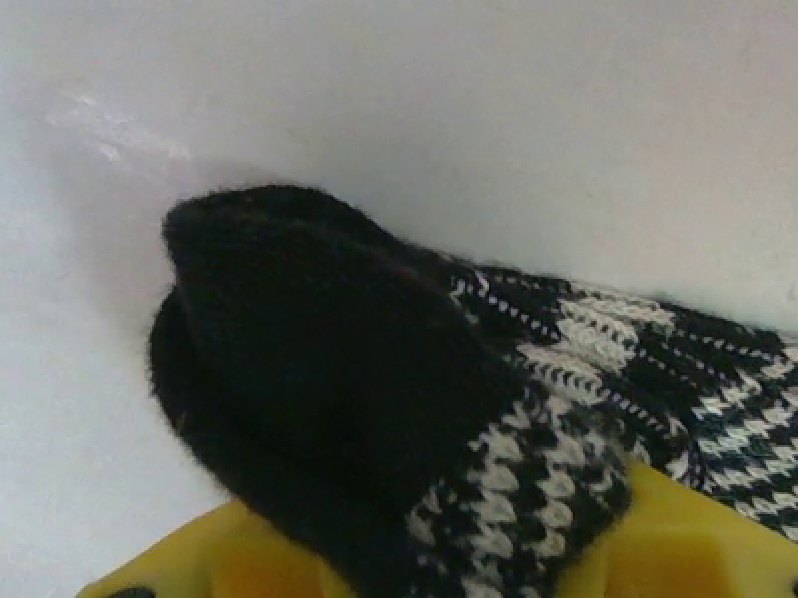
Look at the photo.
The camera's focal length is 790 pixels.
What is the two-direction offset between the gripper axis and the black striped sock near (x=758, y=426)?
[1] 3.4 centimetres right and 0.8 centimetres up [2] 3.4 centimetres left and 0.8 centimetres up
1
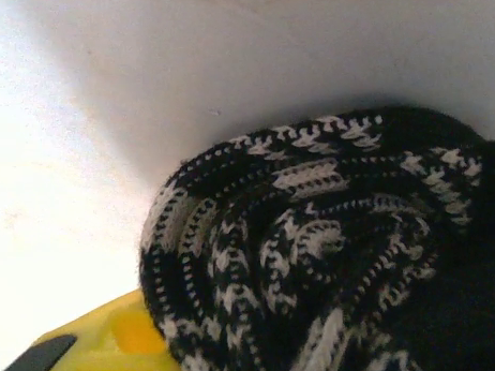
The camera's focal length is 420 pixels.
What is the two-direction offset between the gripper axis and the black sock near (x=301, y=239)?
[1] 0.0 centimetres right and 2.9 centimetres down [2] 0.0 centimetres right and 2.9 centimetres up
2
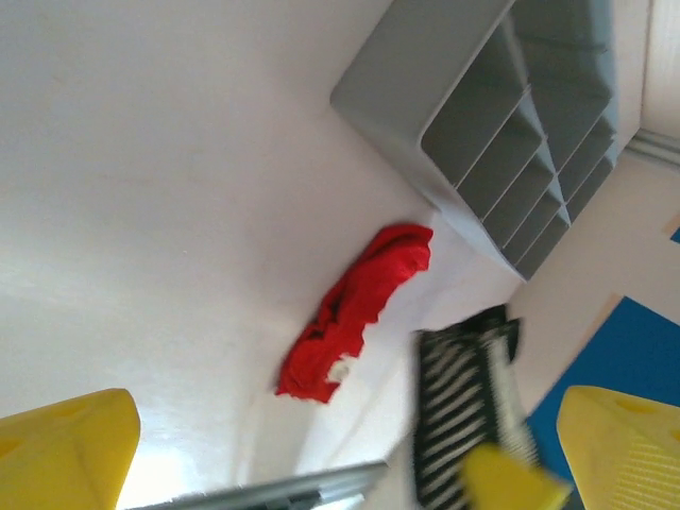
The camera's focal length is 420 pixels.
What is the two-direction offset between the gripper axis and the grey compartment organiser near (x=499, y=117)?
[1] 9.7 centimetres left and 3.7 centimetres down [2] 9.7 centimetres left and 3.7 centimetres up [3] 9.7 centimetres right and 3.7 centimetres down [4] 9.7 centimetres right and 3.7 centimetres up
4
